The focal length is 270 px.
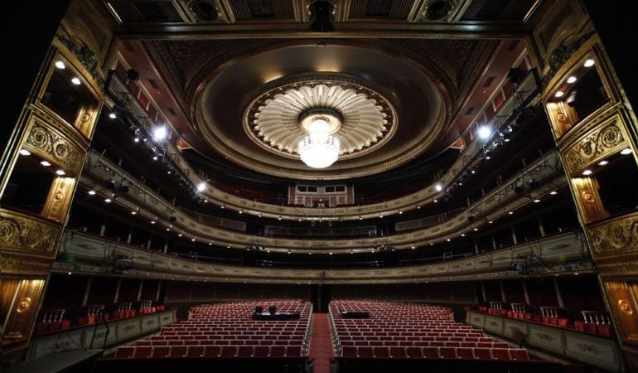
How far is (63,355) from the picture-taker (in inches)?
180

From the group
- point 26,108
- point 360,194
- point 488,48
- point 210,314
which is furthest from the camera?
point 360,194

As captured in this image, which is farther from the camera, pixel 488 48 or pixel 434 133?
pixel 434 133

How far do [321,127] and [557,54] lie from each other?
9.63 metres

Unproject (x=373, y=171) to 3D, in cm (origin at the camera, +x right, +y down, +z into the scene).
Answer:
(408, -115, 2050)

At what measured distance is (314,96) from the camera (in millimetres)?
13477

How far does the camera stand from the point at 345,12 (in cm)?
739

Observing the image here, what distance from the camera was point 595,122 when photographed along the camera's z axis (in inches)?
206

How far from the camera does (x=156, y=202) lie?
40.3ft

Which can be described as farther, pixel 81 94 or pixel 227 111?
pixel 227 111

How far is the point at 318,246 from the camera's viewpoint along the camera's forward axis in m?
20.9

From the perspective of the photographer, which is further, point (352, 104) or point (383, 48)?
point (352, 104)

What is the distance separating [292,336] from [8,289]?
17.8 ft

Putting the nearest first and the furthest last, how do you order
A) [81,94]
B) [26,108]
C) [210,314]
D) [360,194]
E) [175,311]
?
[26,108], [81,94], [210,314], [175,311], [360,194]

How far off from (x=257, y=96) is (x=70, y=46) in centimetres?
754

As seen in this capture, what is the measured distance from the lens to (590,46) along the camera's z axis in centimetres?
534

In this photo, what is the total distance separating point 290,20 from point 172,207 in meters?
10.6

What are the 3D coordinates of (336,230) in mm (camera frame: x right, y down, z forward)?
(1530, 3737, 23438)

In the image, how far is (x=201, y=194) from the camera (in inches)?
651

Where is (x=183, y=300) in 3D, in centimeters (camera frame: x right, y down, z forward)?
(-819, 689, 1650)

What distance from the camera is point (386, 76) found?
12.1 meters

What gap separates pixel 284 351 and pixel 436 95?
12149mm

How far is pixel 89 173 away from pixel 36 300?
414 centimetres
